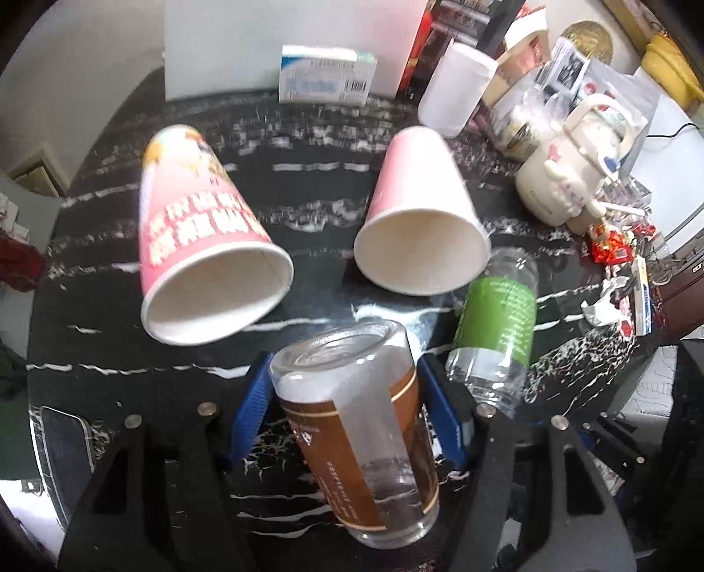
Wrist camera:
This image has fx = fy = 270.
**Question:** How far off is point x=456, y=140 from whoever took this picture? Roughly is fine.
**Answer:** Approx. 13 in

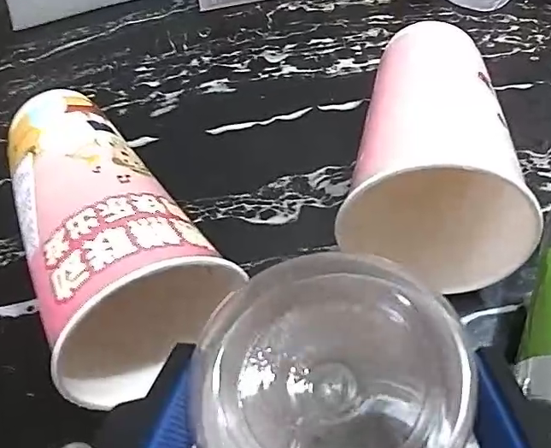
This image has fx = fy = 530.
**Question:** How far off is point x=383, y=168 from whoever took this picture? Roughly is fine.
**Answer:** Approx. 8 in

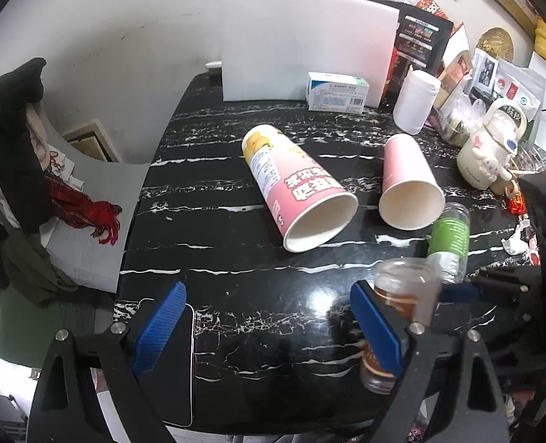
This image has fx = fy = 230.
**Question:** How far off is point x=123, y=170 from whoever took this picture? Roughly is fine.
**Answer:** Approx. 28 in

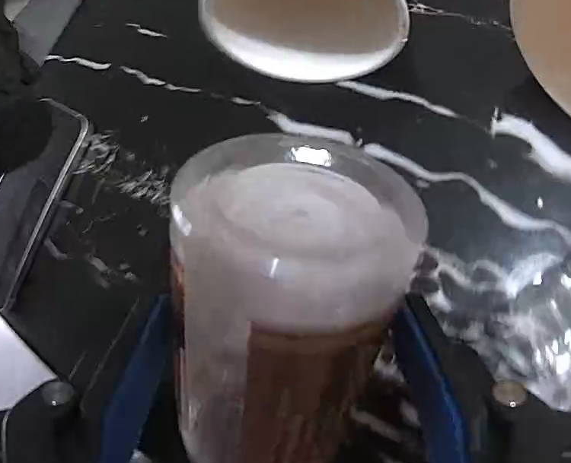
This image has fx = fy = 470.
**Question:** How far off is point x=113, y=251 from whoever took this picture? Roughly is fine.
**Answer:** Approx. 10 in

